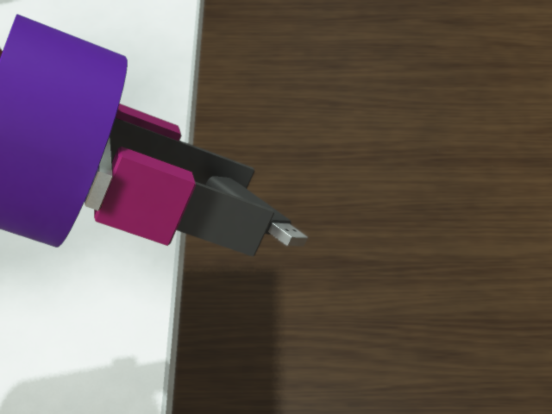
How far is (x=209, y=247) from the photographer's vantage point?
5.314ft

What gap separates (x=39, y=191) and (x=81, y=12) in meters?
0.342

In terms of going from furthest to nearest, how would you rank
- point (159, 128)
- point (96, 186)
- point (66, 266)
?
point (66, 266), point (159, 128), point (96, 186)

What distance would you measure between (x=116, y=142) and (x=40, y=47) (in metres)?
0.073

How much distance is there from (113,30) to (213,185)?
27.1 cm

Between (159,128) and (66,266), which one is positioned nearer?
(159,128)

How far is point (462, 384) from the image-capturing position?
4.750ft

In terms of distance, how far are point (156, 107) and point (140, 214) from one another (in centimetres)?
24.5

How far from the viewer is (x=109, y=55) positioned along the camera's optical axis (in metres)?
0.406

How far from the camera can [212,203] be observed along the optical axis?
16.22 inches

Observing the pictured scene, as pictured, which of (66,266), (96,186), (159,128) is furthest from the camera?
(66,266)

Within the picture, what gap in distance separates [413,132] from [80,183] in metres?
1.462

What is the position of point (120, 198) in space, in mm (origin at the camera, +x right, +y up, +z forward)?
(-60, 3, 393)

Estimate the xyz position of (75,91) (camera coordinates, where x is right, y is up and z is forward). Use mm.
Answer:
(-75, 43, 384)

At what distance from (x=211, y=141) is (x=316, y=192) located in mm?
216

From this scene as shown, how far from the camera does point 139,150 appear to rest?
0.454m

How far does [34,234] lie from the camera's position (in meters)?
0.404

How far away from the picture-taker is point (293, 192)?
5.591 ft

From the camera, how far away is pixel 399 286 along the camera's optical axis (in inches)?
61.74

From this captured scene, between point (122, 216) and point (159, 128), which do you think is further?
point (159, 128)

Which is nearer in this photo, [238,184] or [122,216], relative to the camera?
[122,216]

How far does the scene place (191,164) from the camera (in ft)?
1.509

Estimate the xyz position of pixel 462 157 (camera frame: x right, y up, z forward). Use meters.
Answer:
(0.321, 0.085, 1.765)
